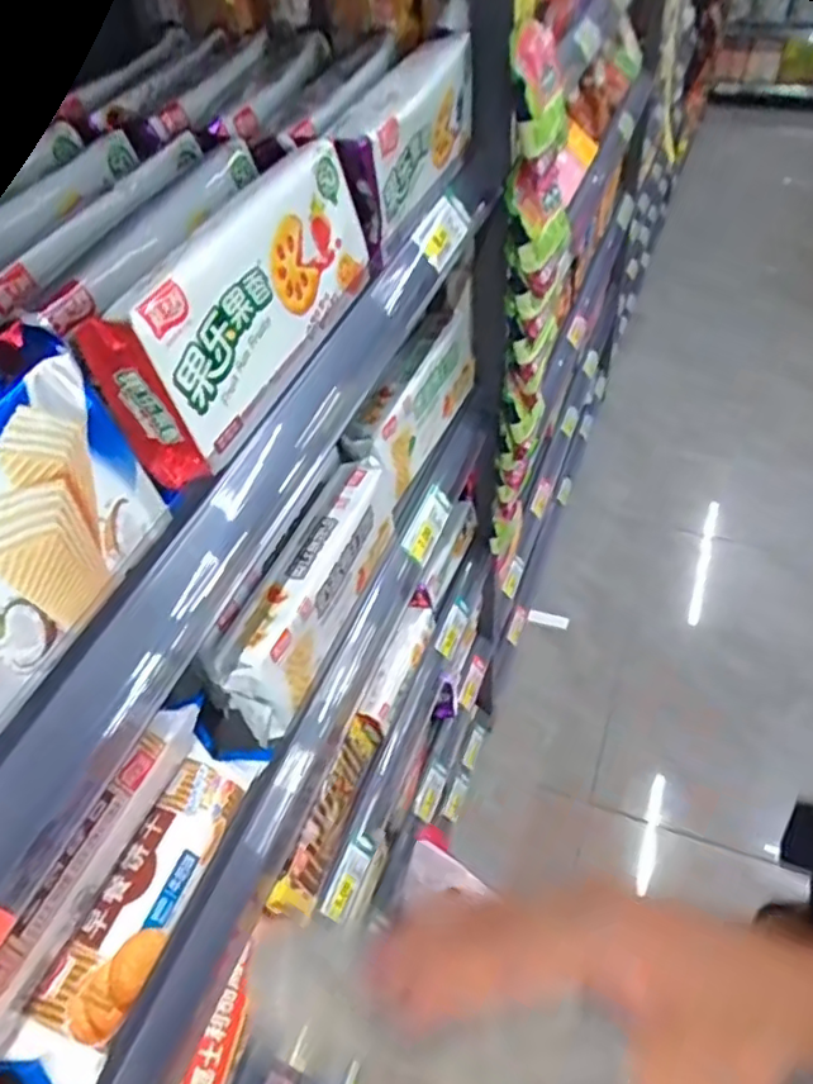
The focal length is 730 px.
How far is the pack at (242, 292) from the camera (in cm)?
43.0
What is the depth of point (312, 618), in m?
0.59
